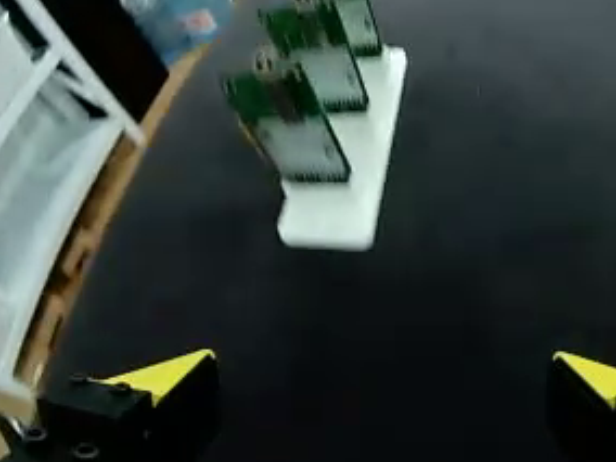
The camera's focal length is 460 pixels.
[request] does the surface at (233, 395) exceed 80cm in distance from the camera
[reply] no
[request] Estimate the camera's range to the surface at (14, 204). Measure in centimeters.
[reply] 166.8cm
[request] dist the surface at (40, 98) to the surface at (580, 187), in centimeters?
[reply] 214.1cm
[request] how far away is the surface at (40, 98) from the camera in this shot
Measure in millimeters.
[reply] 1777mm
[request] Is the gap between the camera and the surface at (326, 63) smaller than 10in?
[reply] no
